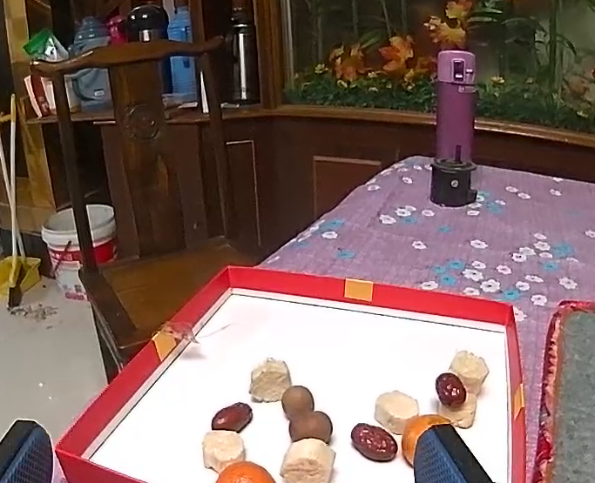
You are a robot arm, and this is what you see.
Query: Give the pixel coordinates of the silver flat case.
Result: There isn't a silver flat case in this view.
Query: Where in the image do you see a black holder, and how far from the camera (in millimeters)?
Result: (454, 184), 767 millimeters
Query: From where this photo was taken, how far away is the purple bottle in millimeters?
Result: 807 millimeters
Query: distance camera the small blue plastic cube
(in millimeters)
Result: There isn't a small blue plastic cube in this view.
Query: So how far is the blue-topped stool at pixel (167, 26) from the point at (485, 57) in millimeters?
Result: I don't see the blue-topped stool anywhere in the frame.
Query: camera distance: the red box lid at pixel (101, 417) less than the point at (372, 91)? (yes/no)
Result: yes
